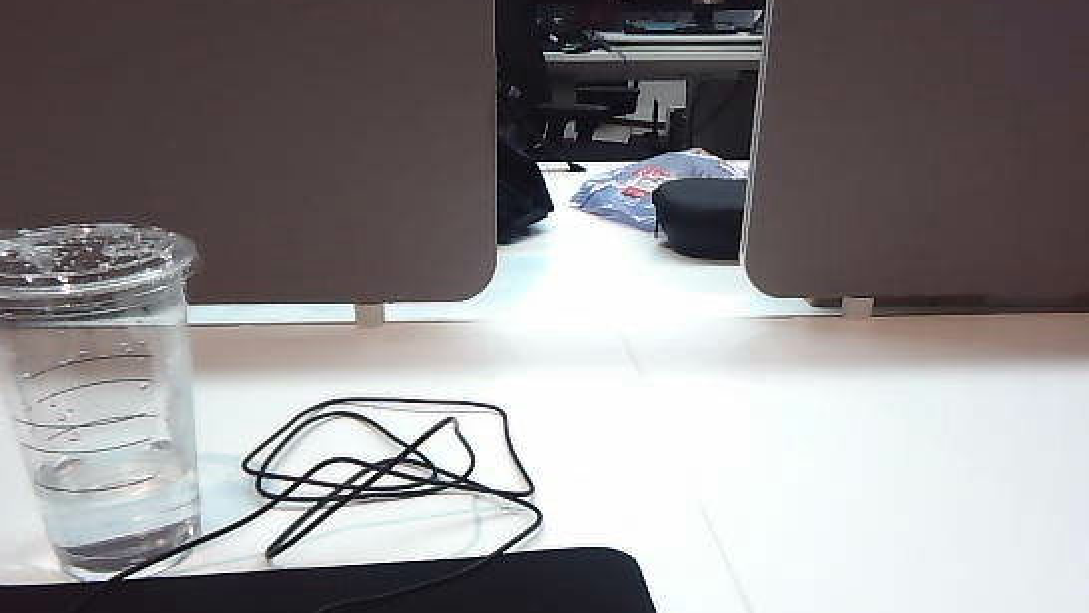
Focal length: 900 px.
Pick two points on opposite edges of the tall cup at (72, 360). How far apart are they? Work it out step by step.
Real span ≈ 15.7 cm
Endpoints: (71, 226), (74, 574)
Span in pixels = √((74 − 71)² + (574 − 226)²) = 348 px
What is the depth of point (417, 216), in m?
0.69
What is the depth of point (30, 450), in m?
0.39
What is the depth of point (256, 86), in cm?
64.2
